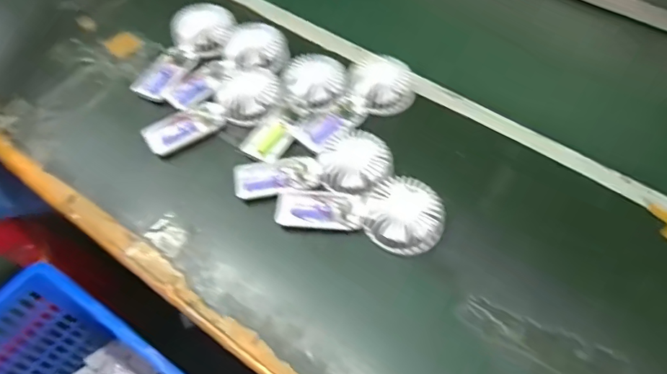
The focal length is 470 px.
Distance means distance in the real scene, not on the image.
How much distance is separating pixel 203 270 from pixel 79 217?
0.18 meters

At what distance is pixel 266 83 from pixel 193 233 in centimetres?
22.1

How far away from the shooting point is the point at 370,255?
1.706 feet

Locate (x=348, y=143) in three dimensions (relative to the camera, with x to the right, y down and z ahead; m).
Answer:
(0.019, -0.054, 0.574)

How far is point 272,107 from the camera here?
623 millimetres

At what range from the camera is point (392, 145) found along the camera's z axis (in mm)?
664

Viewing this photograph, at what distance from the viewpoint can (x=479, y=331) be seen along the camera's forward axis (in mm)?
475

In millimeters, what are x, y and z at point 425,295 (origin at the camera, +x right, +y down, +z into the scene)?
(99, 117, 499)

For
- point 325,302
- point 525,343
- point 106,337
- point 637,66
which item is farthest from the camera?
point 106,337

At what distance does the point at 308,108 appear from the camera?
2.033 ft

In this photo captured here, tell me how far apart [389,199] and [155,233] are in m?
0.27

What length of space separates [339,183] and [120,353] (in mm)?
837

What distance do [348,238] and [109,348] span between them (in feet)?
2.74

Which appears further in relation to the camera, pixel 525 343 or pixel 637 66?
pixel 637 66

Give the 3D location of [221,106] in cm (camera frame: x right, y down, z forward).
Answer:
(-14.8, -10.7, 63.1)

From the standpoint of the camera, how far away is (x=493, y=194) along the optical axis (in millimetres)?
654

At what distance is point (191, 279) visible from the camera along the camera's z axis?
522 mm

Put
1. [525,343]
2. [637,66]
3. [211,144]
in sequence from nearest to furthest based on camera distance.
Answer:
[525,343] → [211,144] → [637,66]

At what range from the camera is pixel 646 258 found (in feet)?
1.76

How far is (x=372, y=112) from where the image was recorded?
2.029 ft

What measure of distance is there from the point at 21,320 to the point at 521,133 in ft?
3.09

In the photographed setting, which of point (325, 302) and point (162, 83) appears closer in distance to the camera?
point (325, 302)

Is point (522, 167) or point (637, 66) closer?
point (522, 167)
